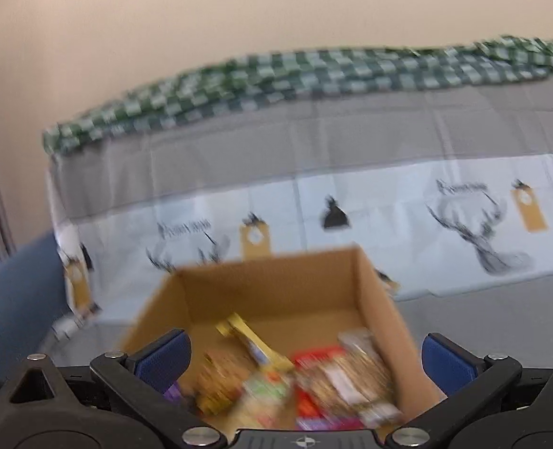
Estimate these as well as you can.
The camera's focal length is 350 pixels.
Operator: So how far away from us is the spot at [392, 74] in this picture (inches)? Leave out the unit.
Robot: 28.8
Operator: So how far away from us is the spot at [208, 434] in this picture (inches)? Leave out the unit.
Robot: 2.2
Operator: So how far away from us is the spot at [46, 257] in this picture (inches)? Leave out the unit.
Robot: 25.9
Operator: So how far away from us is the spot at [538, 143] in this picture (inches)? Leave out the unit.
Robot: 27.3
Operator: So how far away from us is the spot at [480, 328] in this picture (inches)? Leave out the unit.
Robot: 17.2
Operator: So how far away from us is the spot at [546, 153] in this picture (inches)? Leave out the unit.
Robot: 27.0
